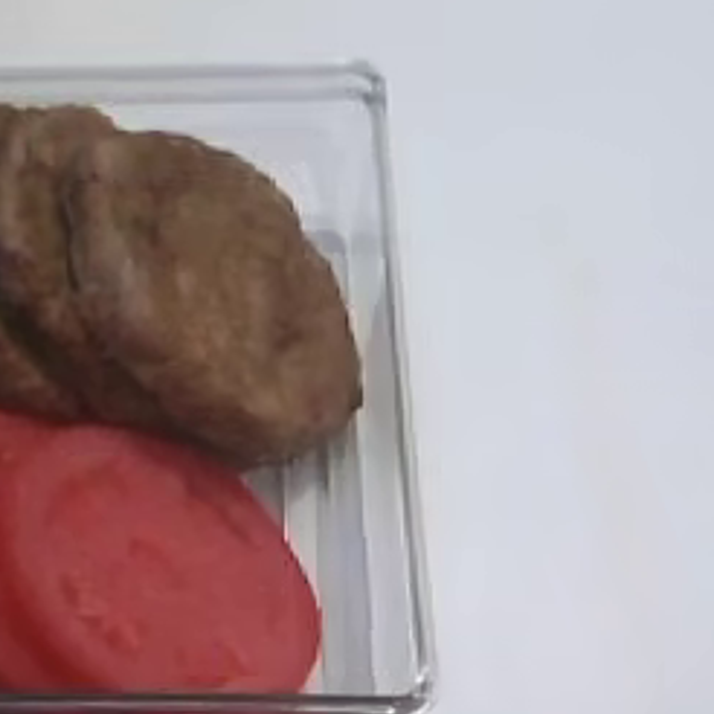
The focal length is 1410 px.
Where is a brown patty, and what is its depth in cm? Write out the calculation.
Location: (207, 291)
Endpoints: (112, 138), (302, 450)
Span in pixels = sqrt((302 - 112)^2 + (450 - 138)^2) = 365 px
Physical span: about 9.0 cm
Depth = focal length * physical span / span in pixels = 1410 * 9.0 / 365 = 34.8 cm
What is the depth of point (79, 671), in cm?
29.2
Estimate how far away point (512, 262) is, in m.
0.408
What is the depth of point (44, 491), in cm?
31.5
